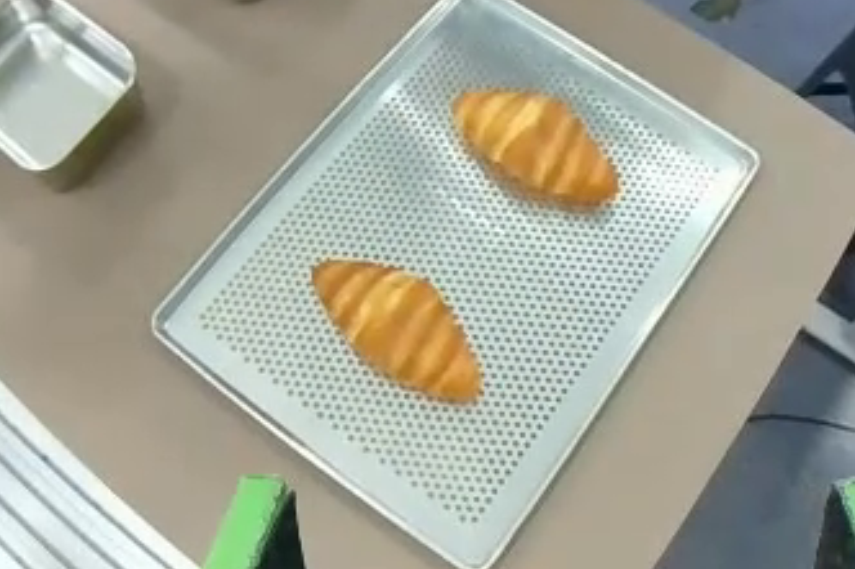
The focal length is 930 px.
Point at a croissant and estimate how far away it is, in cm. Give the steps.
Pixel: (529, 135)
Endpoints: (483, 90), (598, 205)
Span in pixels = √((598 − 483)² + (205 − 90)²) = 163 px
Physical span ≈ 12.6 cm
Depth = focal length × physical span ÷ span in pixels = 930 × 12.6 ÷ 163 = 71.9 cm
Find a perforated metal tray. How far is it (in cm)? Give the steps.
Pixel: (557, 294)
Endpoints: (304, 146), (622, 371)
Span in pixels = √((622 − 304)² + (371 − 146)²) = 390 px
Physical span ≈ 30.7 cm
Depth = focal length × physical span ÷ span in pixels = 930 × 30.7 ÷ 390 = 73.2 cm
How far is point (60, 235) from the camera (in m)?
0.674
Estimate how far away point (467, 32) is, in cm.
79.0
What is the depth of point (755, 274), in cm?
73.0
